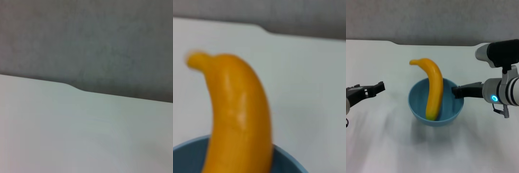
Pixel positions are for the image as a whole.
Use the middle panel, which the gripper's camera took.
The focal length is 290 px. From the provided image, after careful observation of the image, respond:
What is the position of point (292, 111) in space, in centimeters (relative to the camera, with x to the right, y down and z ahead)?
(4.6, 3.5, 40.2)

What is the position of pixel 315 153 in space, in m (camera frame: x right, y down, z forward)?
(0.065, 0.078, 0.345)

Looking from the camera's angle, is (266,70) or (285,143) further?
(266,70)

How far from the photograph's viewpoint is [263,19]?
1.960 feet

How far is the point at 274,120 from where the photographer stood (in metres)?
0.396

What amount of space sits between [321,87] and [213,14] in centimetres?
34.5

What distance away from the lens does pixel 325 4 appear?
505 mm

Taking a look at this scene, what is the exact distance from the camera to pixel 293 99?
1.378 feet

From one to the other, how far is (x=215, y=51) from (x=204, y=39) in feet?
0.197

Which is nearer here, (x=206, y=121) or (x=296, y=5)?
(x=206, y=121)

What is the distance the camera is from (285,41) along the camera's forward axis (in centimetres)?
53.9

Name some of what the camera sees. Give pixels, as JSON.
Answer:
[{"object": "banana", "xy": [236, 123]}, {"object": "bowl", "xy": [293, 172]}]

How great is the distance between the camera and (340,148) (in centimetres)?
34.4

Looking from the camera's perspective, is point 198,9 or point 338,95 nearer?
point 338,95

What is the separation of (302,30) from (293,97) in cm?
19.6

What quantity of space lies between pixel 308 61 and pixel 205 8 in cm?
30.3

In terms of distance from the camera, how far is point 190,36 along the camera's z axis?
0.628 meters

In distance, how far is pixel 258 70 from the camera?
0.488m
